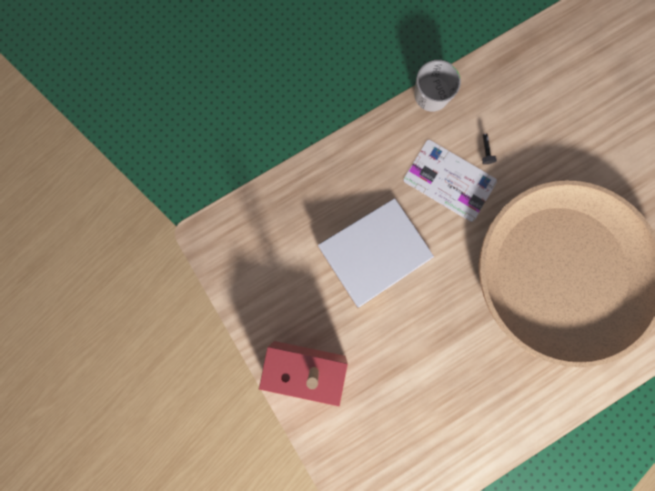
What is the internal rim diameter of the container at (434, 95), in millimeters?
42
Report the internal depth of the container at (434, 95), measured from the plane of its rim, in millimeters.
25
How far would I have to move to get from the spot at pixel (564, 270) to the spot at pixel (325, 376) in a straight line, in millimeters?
269
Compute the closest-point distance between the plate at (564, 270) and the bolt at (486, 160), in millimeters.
43
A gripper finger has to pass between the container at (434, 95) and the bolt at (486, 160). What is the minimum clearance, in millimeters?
50
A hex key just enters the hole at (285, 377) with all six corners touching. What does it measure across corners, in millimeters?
8
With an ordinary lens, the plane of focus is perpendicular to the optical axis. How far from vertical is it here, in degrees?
83
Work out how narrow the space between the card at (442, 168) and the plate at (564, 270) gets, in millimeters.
19
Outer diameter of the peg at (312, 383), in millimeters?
9
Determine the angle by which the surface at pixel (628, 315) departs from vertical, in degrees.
63
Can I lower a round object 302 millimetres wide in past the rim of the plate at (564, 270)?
Nope
